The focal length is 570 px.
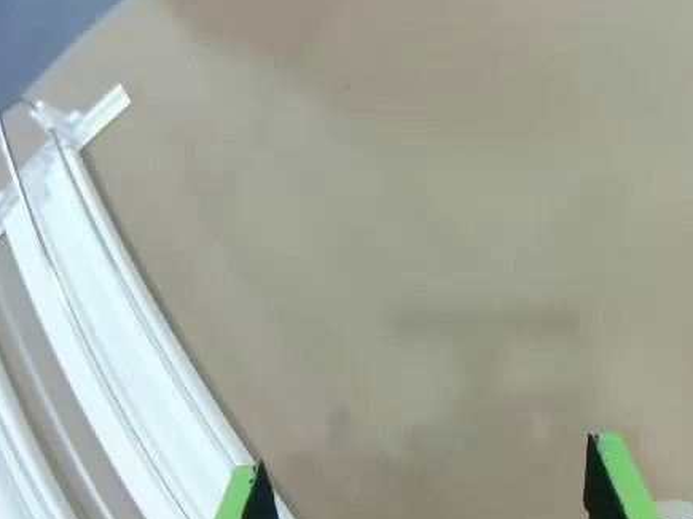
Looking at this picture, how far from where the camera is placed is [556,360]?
22.9 centimetres

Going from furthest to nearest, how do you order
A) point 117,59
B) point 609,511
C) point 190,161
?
point 117,59
point 190,161
point 609,511

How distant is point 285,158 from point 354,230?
0.168ft

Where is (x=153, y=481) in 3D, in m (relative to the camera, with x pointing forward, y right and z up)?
(0.257, -0.097, -0.106)

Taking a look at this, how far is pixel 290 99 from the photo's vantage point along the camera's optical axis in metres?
0.283

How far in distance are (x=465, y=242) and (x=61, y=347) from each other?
8.63 inches

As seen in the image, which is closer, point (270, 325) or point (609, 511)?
point (609, 511)

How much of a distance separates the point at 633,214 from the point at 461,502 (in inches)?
5.82

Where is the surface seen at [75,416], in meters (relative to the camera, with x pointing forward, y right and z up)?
(0.279, -0.147, -0.081)

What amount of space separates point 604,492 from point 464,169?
0.174m

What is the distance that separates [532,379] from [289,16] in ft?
0.734

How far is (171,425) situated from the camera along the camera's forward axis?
0.855ft

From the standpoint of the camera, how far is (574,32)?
25.5cm

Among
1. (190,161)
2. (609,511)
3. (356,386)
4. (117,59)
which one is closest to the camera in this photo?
(609,511)

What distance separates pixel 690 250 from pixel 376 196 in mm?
145

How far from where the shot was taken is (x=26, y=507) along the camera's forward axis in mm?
275

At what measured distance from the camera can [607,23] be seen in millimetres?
252

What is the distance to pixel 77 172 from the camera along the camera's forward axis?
1.005ft

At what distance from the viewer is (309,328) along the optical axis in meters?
0.257

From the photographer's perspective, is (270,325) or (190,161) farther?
(190,161)

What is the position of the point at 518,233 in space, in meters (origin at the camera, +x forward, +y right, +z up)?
(0.243, 0.075, 0.012)

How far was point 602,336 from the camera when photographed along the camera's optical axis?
0.740ft

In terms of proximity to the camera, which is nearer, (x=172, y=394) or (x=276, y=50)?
(x=172, y=394)
